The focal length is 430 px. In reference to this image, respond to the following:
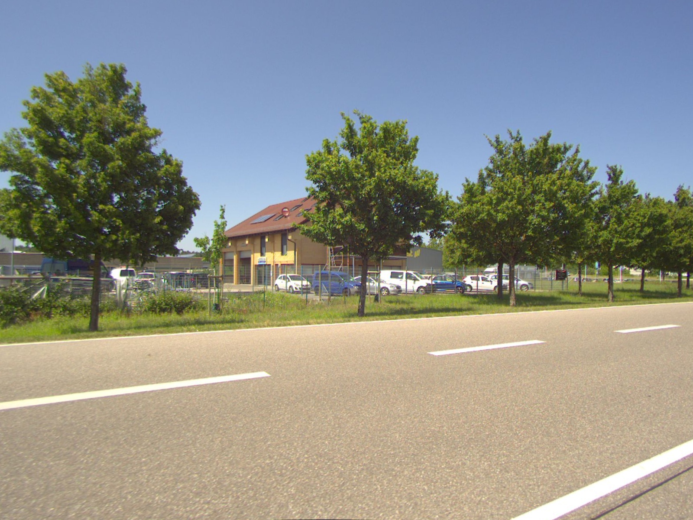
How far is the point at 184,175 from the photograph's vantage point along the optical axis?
13169 mm

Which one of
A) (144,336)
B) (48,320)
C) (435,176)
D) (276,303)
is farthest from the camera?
(276,303)

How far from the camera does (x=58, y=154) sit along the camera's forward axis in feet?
35.3

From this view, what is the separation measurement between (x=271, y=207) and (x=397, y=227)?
1736 inches

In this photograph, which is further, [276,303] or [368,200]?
[276,303]

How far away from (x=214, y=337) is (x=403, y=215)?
10306 mm

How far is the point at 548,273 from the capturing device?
41.0 metres

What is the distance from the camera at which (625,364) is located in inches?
267

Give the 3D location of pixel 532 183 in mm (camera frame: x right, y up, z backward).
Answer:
(9113, 3606, -21411)

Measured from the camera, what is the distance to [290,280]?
33.5 m

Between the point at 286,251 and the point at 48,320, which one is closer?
the point at 48,320

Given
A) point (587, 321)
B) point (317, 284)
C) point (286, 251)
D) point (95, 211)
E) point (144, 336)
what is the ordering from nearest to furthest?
point (144, 336) < point (95, 211) < point (587, 321) < point (317, 284) < point (286, 251)

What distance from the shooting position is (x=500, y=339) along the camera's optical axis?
336 inches

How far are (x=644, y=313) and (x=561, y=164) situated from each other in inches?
433

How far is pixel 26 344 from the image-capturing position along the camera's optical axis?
6.95 m

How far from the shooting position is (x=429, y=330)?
9.52 meters

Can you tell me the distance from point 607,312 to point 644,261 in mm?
24591

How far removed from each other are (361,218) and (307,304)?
17.4ft

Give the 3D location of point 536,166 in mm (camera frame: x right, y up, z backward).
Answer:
(9701, 4601, -22391)

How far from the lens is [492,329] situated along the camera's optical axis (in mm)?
9697

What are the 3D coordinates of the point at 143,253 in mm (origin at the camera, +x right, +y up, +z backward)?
(-6032, 179, -12370)

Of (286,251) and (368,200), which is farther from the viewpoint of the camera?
(286,251)

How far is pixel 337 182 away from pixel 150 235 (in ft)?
24.0
